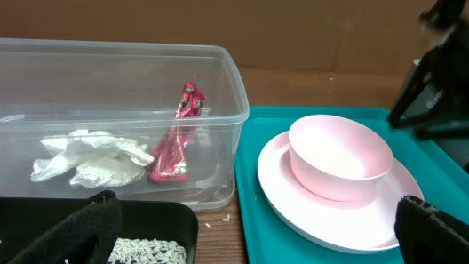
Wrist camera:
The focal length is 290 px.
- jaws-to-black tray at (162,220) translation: Left: 0.082 m, then down: 0.126 m, then forward: 0.107 m
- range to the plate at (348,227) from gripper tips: 0.230 m
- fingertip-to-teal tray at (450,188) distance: 0.373 m
